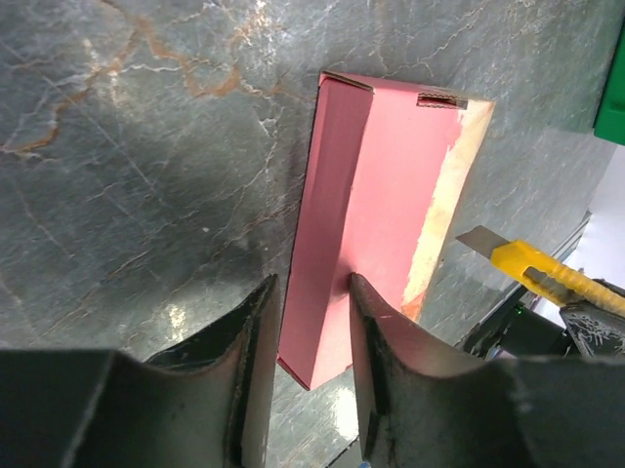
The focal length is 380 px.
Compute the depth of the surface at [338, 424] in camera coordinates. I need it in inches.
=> 11.0 inches.
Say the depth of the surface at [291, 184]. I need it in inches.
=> 5.6 inches.
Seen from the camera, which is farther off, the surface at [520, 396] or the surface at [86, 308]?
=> The surface at [86, 308].
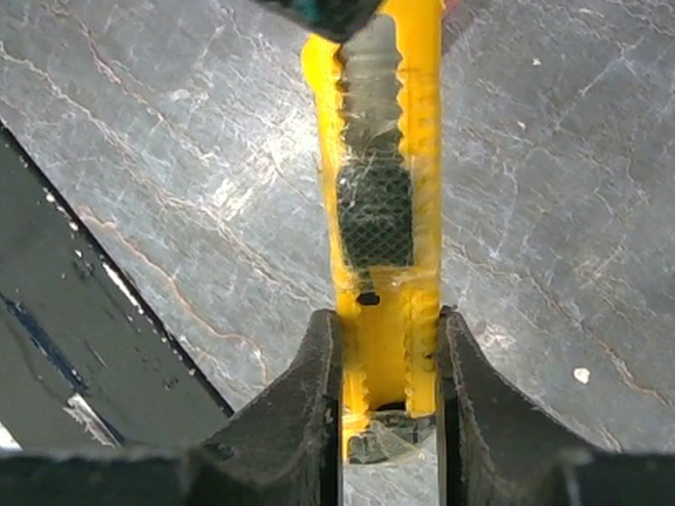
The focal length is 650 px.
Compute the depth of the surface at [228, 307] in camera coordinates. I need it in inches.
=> 12.8 inches.
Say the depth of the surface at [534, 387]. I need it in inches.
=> 11.2 inches.
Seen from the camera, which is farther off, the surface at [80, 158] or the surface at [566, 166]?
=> The surface at [80, 158].
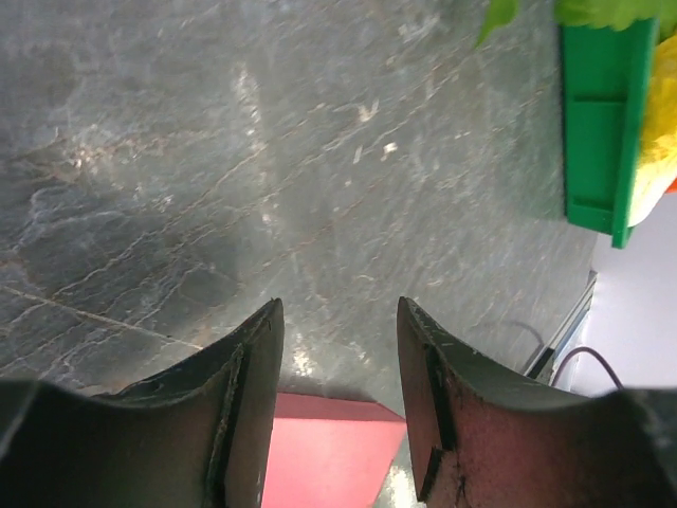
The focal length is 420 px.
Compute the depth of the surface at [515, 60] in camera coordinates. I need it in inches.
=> 10.6 inches.
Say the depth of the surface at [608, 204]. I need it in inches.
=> 15.6 inches.
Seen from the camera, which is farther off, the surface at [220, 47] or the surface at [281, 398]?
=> The surface at [281, 398].
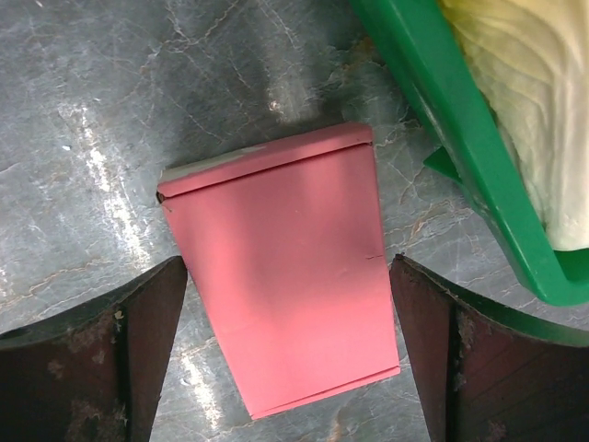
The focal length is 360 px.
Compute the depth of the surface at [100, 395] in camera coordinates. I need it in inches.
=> 3.3 inches.
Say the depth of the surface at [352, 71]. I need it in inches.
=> 5.7 inches.
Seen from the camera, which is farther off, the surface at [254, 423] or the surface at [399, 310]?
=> The surface at [254, 423].
